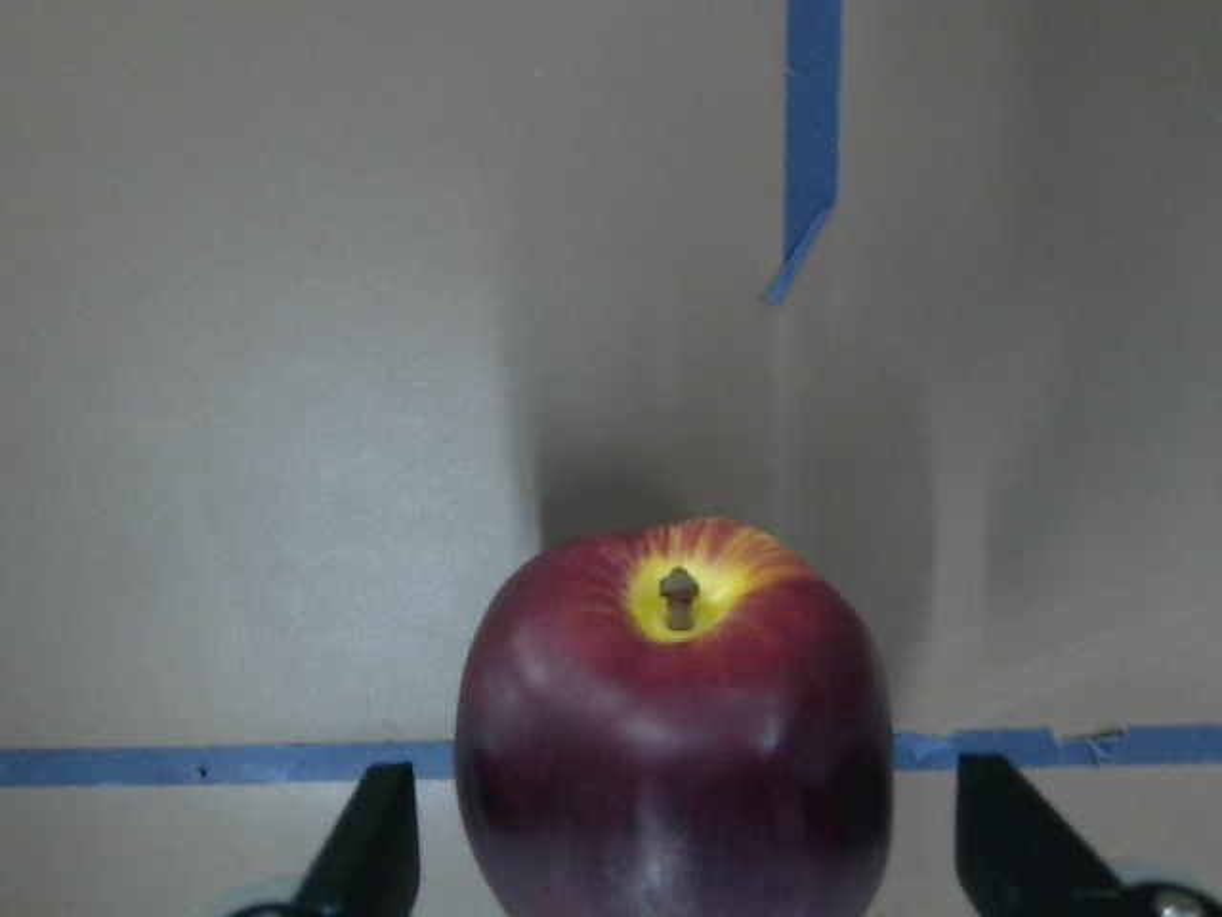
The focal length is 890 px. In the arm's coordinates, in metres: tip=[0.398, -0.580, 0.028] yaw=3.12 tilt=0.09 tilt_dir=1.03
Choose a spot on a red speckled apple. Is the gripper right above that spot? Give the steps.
Red speckled apple: at (673, 744)
Going straight down, the gripper lands at: (680, 778)
Offset right in the image ≈ -0.001 m
Offset up in the image ≈ 0.021 m
Image right, in the arm's axes = (cos(yaw), sin(yaw)) = (cos(3.12), sin(3.12)) = (-1.000, 0.022)
Image up, in the arm's axes = (-sin(yaw), cos(yaw)) = (-0.022, -1.000)
Move = offset right * image right + offset up * image up = -0.001 * (-1.000, 0.022) + 0.021 * (-0.022, -1.000) = (0.001, -0.021) m
Target = tip + move = (0.398, -0.580) + (0.001, -0.021) = (0.399, -0.601) m
Length of the move = sqrt(0.001^2 + (-0.021)^2) = 0.021 m
Lined up (within 0.02 m)? 0.021 >= 0.02, so no
